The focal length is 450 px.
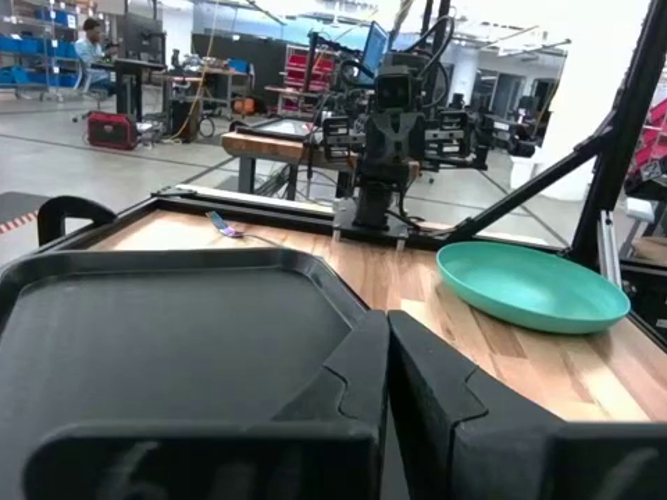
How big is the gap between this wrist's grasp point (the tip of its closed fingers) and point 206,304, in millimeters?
405

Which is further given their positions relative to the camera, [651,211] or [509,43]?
[509,43]

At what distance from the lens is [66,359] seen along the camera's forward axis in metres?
0.370

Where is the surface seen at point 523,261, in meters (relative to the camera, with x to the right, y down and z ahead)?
(0.297, 0.019, 0.693)

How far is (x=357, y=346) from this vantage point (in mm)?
82

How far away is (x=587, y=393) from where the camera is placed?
416mm

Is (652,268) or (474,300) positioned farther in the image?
(652,268)

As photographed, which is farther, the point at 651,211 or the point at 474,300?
the point at 651,211

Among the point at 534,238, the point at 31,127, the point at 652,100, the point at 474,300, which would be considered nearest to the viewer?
the point at 474,300

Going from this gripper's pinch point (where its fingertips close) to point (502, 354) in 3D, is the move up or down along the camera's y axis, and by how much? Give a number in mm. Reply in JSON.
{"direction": "down", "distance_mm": 91}

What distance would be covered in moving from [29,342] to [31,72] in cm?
584.1

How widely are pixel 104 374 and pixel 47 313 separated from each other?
0.396ft

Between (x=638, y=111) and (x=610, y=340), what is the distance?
14.42 inches

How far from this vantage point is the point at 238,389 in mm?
359

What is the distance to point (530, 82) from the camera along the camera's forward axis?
186.03 inches

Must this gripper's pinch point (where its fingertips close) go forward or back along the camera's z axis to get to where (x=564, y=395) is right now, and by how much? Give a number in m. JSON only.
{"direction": "forward", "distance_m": 0.301}

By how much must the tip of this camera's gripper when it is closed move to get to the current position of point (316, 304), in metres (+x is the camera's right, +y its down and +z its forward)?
(-0.033, 0.043, 0.407)

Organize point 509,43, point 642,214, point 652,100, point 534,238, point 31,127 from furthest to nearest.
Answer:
point 31,127 → point 509,43 → point 642,214 → point 534,238 → point 652,100

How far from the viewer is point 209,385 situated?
0.360 m

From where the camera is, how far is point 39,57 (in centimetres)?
493.3

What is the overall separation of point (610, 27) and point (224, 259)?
535.4 cm

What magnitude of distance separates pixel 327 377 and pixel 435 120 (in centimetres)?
57.4

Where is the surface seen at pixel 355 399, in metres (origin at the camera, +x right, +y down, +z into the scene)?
(0.003, 0.021, 0.063)

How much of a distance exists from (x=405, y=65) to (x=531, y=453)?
623 millimetres

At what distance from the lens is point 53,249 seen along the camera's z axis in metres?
0.522

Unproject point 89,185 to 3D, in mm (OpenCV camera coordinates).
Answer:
(-1904, -504, 3568)

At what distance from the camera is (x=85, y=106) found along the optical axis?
534.7cm
